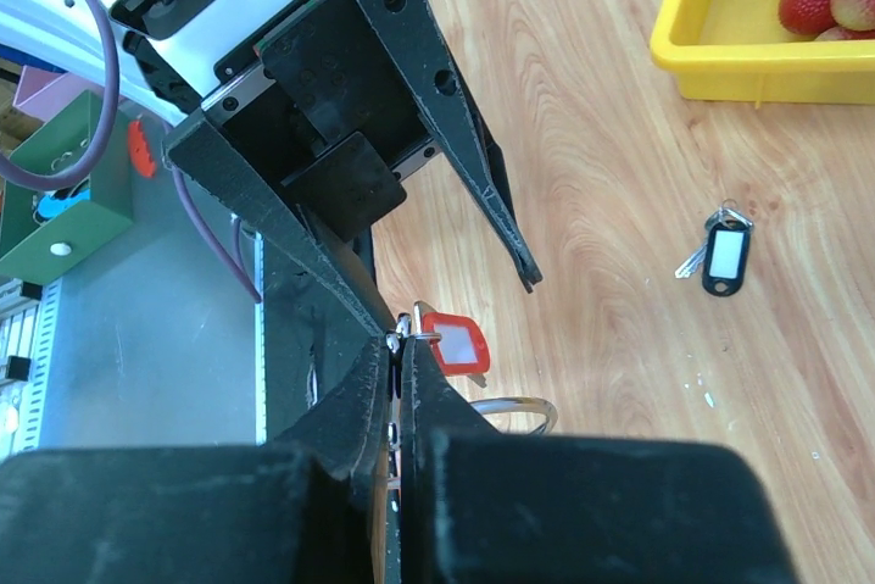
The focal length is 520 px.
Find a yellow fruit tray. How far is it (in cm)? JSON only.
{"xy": [736, 60], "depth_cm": 29.1}
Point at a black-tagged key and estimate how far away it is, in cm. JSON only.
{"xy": [729, 234], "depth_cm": 32.0}
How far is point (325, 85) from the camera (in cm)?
19.6
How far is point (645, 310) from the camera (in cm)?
33.5
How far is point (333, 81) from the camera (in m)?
0.20
